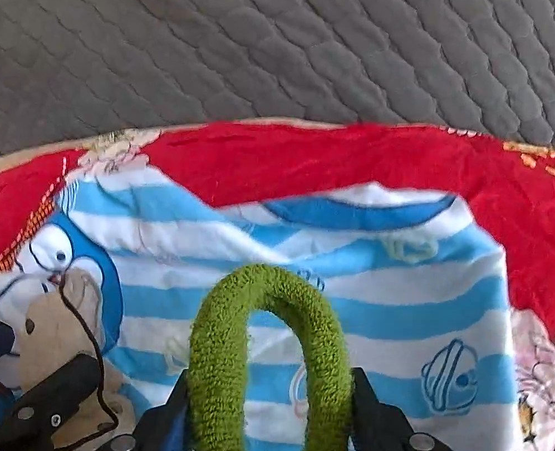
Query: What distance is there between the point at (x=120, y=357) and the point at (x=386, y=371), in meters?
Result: 0.158 m or so.
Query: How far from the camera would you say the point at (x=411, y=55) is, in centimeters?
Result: The camera is 35.6 cm from the point at (x=411, y=55).
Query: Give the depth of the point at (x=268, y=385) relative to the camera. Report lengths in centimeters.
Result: The depth is 16.2 cm.
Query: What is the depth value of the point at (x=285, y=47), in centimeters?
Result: Depth: 37.0 cm.
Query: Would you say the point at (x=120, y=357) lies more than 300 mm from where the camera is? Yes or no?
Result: No.
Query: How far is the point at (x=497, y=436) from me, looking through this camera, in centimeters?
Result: Around 9.4 cm.
